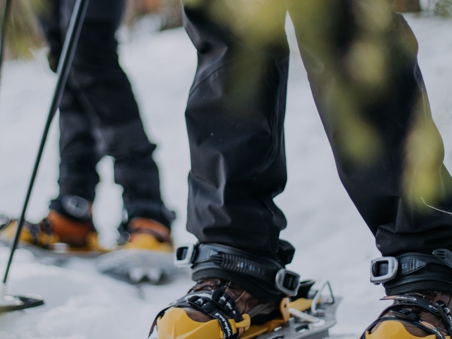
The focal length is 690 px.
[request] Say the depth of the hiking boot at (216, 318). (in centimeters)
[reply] Approximately 107.2 cm.
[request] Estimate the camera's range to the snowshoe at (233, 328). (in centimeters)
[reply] Approximately 109.1 cm.
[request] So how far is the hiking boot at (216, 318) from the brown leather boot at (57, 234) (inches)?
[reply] Approximately 41.7 in.
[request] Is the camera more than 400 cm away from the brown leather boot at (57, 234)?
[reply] No.
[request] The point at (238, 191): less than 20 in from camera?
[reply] No.
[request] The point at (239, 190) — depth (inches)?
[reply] Approximately 46.4 in.
